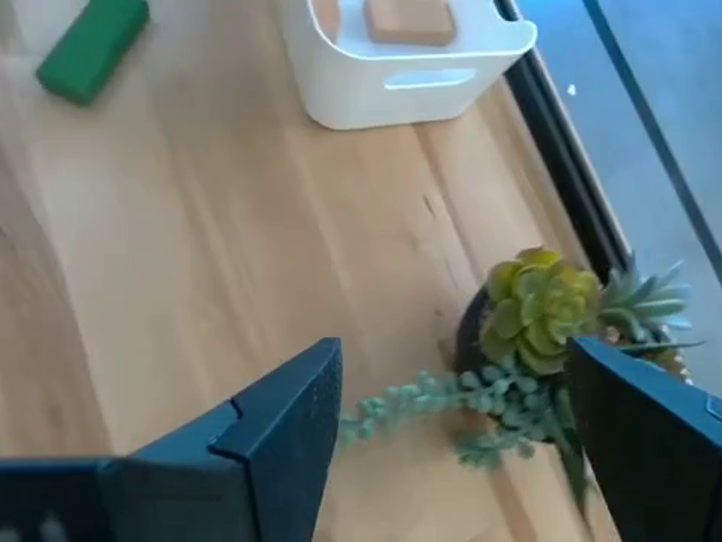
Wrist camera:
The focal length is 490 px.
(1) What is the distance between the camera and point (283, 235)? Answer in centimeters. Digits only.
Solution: 30.1
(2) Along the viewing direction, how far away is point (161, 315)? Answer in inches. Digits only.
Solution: 10.7
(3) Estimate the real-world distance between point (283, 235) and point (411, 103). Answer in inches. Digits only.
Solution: 4.6
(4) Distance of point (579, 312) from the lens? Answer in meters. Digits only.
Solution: 0.247
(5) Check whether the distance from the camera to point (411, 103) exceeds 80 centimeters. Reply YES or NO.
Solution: NO
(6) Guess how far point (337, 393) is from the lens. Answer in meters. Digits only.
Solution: 0.099
